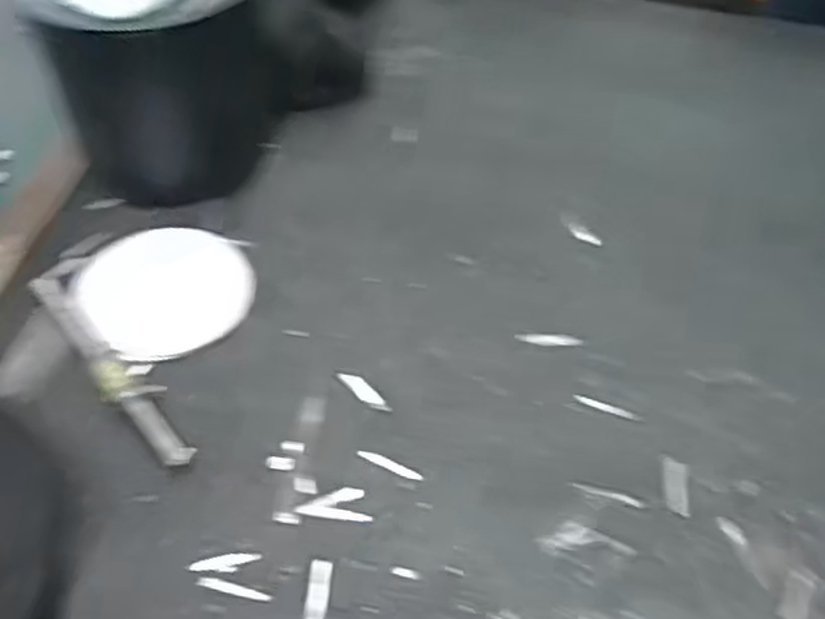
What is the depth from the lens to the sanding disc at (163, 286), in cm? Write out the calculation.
Edges: (68, 294), (255, 294)
Actual size across the line of sight: about 13.7 cm
Apparent size = 255 - 68 = 187 px
Focal length: about 880 px
Distance = focal length * actual size / apparent size = 880 * 13.7 / 187 = 64.5 cm
